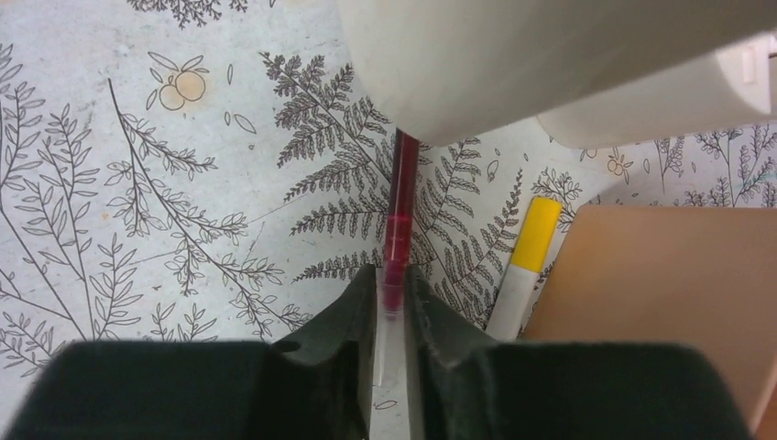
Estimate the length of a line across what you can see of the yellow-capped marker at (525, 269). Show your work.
Real size: about 1.1 cm
Opposite edges: (510, 264), (538, 273)
Size in the image = sqrt((538 - 510)^2 + (273 - 264)^2) = 29 px
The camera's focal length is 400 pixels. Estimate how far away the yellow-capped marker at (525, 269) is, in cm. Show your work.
Depth = focal length * real size / size in the image = 400 * 1.1 / 29 = 15.2 cm
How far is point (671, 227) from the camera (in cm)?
12.9
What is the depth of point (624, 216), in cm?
15.0
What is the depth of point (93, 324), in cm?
13.6
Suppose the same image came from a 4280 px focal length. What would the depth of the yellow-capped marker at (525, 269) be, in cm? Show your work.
Depth = focal length * real size / size in the image = 4280 * 1.1 / 29 = 162.3 cm
